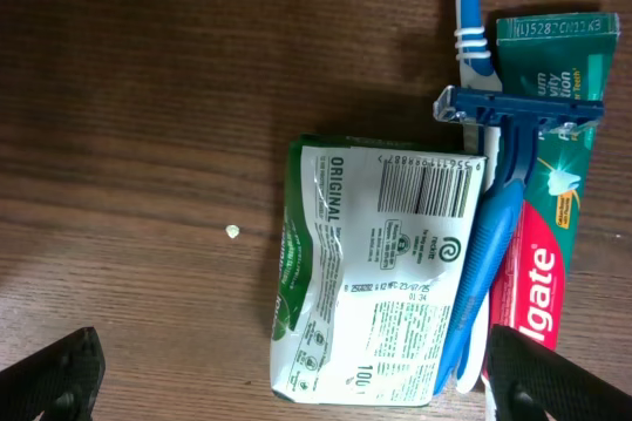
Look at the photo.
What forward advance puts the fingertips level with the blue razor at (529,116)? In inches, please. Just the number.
1.3
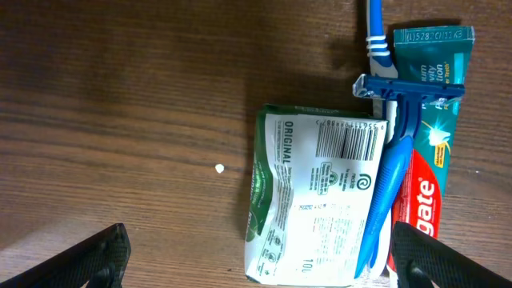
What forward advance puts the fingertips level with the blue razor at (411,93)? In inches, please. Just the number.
1.4
